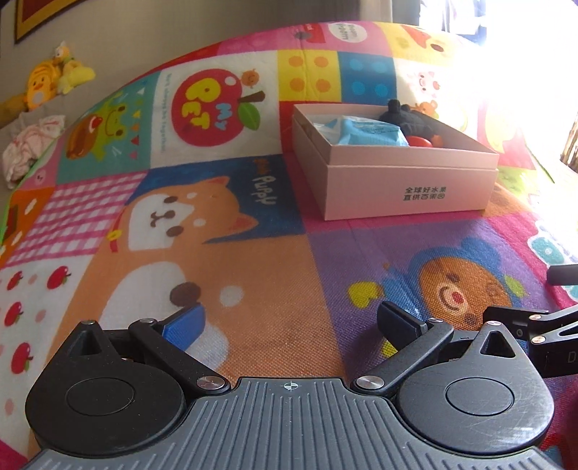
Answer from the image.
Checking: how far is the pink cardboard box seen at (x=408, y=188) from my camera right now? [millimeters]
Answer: Roughly 218 millimeters.
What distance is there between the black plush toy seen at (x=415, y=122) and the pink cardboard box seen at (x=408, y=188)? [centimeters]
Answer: Looks like 15.3 centimeters.
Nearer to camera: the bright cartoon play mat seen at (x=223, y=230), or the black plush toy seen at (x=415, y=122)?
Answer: The bright cartoon play mat, it seems.
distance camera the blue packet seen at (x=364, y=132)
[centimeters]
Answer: 21.9 centimeters.
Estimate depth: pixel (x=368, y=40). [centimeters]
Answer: About 36.8 centimeters from the camera.
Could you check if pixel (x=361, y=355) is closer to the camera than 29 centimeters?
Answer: yes
